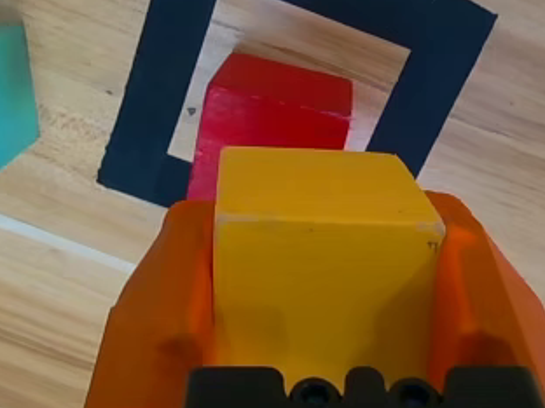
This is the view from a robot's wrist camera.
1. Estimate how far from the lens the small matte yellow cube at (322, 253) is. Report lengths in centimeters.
The small matte yellow cube at (322, 253) sits about 12.2 centimeters away.
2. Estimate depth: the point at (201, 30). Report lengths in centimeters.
I'd say 21.7 centimeters.
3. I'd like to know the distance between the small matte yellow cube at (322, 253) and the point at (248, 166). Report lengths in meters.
Close to 0.027 meters.
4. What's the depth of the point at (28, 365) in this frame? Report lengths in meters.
The point at (28, 365) sits about 0.282 meters away.
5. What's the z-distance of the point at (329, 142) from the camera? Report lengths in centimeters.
That's 18.5 centimeters.
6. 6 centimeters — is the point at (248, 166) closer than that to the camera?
no
